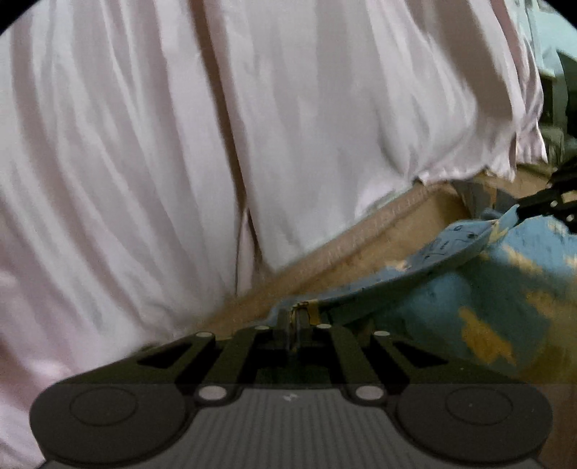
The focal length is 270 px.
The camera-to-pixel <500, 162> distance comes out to 52.6 cm.
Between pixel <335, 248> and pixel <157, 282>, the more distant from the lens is pixel <335, 248>.
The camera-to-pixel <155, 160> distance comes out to 27.3 cm.
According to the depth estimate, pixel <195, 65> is 25.7 cm from the camera.
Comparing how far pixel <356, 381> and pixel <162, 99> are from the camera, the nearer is pixel <356, 381>.
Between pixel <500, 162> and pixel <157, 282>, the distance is 79.1 cm.
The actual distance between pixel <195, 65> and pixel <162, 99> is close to 5.8 cm.
